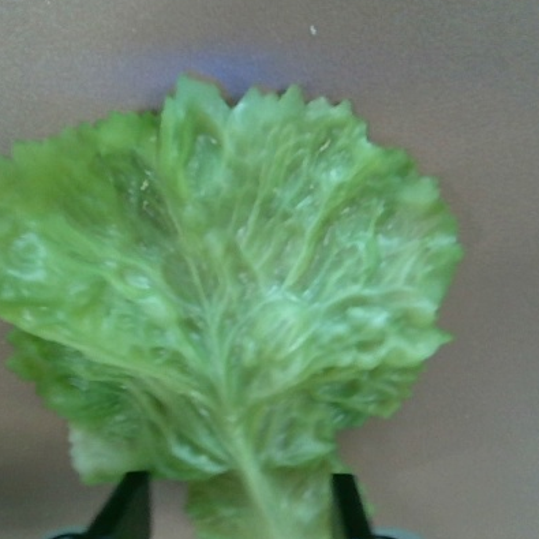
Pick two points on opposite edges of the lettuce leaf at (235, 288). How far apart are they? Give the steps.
True size ≈ 11.7 cm
Opposite edges: (77, 471), (366, 137)
Size in the image = √((366 − 77)² + (471 − 137)²) = 442 px
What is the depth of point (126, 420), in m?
0.14
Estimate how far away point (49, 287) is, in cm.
11.3
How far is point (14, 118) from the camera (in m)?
0.12
